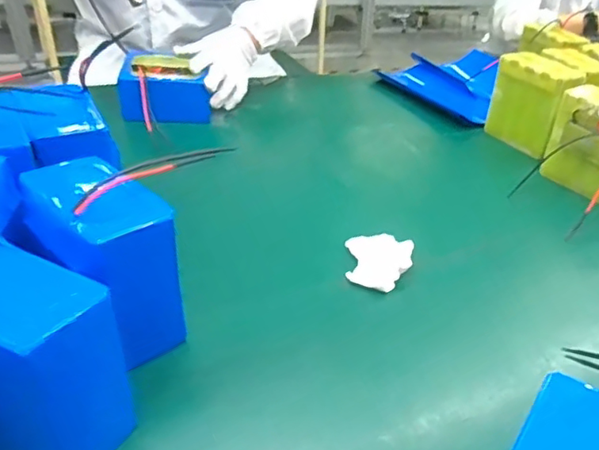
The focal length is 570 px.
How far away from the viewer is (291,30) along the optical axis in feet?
3.676

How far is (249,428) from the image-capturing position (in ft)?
1.592

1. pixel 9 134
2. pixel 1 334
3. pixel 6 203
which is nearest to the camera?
pixel 1 334

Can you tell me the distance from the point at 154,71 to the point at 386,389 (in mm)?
682

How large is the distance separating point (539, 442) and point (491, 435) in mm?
170

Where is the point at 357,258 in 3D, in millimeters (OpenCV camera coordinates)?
(73, 42, 677)

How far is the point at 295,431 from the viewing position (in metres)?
0.487

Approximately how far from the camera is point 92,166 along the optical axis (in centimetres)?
57.0

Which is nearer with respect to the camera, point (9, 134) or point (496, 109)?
point (9, 134)

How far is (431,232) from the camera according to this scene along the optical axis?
76.8cm

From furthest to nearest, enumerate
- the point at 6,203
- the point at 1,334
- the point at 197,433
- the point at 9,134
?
the point at 9,134
the point at 6,203
the point at 197,433
the point at 1,334

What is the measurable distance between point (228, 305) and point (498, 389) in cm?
30.1

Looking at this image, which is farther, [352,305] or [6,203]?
[352,305]

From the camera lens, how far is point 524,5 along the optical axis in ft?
4.719

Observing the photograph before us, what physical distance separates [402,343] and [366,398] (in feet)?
0.263

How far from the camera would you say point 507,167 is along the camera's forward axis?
945mm

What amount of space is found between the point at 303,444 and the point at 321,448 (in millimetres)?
15

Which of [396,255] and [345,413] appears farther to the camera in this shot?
[396,255]

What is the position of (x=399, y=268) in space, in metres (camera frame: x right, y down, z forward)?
(0.120, 0.052, 0.650)

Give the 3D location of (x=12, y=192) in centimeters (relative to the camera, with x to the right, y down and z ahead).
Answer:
(-25.7, -2.7, 56.1)

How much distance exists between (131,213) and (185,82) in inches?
20.79

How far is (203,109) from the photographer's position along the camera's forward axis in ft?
3.308

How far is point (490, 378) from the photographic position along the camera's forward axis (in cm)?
52.2
